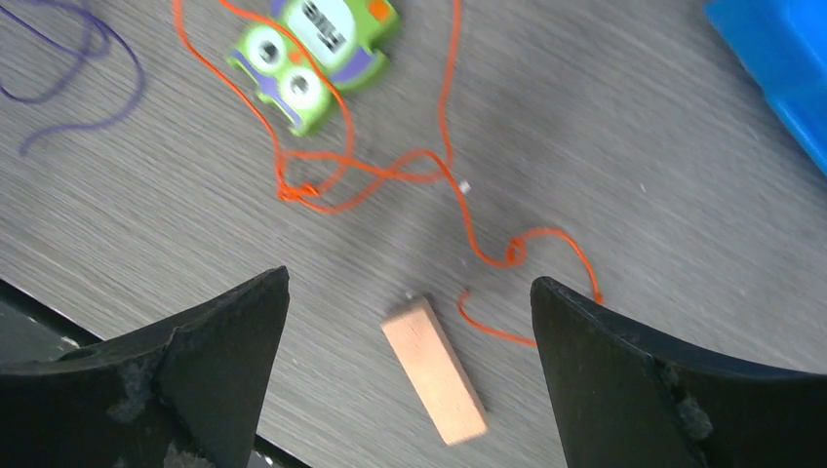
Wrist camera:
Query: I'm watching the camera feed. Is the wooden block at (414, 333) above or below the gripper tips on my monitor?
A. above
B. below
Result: B
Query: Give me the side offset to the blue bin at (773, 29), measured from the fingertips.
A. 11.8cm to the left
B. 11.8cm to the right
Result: B
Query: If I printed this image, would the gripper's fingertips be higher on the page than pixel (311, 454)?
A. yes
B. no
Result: A
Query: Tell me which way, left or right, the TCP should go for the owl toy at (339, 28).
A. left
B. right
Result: A
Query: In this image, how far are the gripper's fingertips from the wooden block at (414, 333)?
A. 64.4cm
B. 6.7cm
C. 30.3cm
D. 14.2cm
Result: B
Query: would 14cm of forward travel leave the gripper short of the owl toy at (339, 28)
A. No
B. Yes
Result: A
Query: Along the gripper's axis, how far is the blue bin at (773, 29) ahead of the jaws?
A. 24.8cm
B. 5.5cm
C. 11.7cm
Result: B
